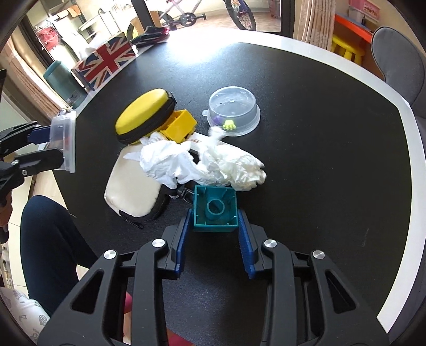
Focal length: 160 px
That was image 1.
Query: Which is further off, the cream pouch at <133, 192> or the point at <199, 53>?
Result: The point at <199, 53>.
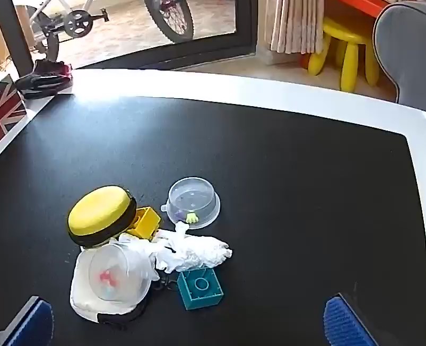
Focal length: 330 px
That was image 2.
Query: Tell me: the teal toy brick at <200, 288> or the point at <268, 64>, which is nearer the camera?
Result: The teal toy brick at <200, 288>.
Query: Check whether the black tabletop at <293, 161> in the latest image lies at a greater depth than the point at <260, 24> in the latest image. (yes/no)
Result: No.
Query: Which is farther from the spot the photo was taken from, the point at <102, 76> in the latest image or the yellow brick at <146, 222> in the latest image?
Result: The point at <102, 76> in the latest image.
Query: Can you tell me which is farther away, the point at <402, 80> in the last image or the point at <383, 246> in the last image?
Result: The point at <402, 80> in the last image.
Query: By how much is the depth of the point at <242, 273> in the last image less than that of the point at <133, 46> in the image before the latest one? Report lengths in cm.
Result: 6.1 cm.
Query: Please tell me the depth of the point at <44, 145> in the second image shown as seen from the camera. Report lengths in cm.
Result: 47.4 cm.
